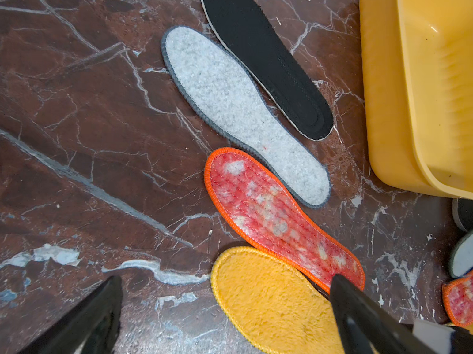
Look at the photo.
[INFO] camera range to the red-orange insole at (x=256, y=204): 8.8in
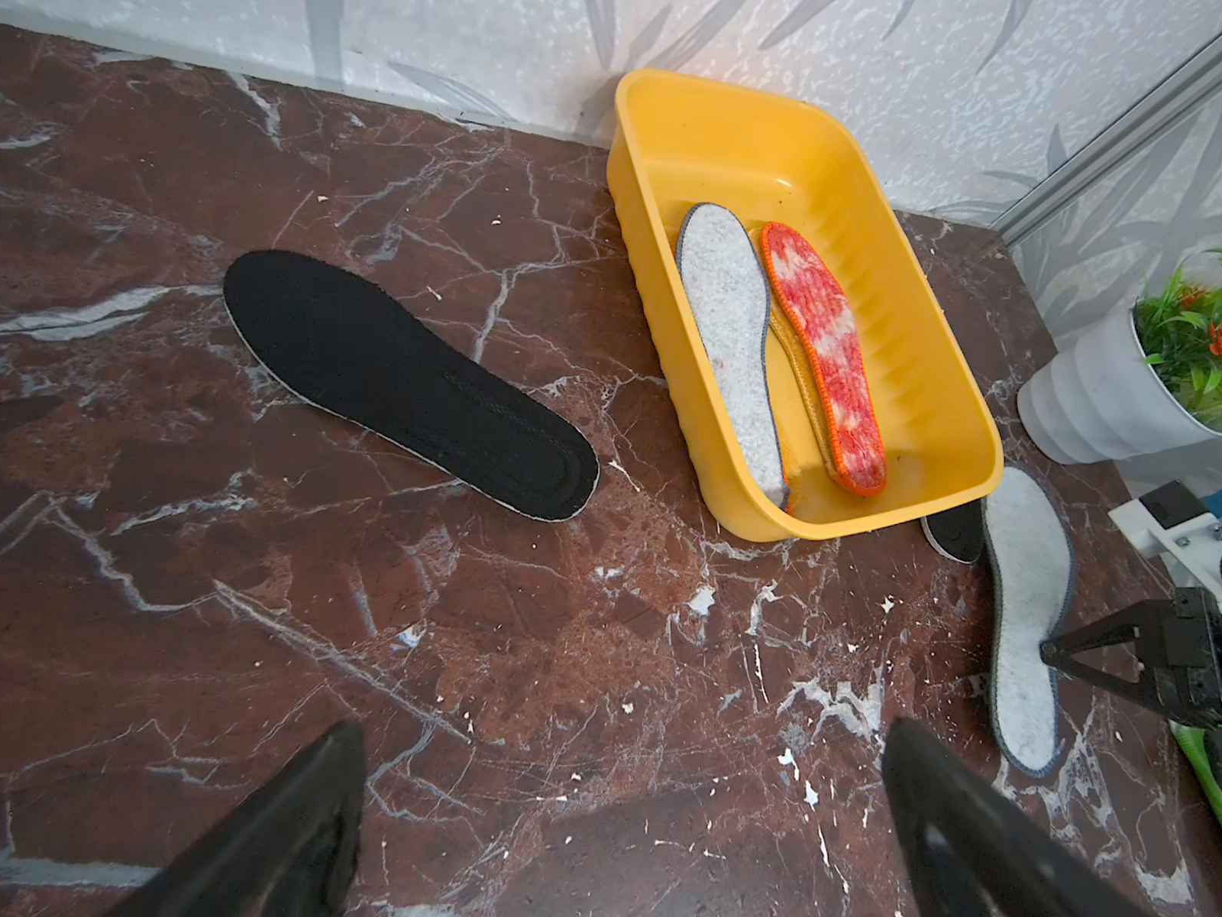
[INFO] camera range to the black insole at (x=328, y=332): 11.7in
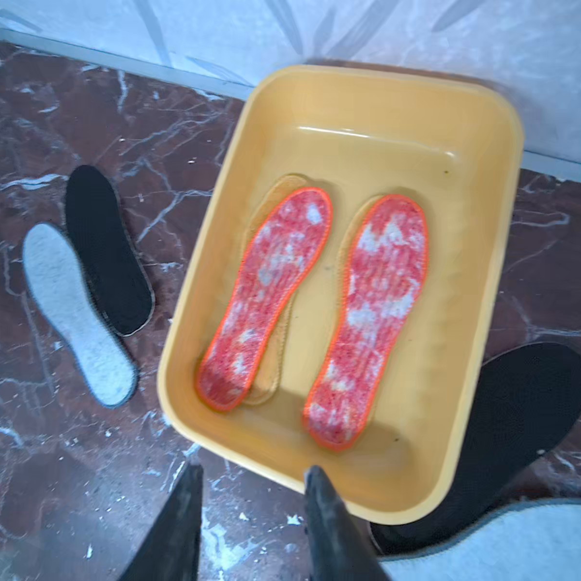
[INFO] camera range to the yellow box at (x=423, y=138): 13.4in
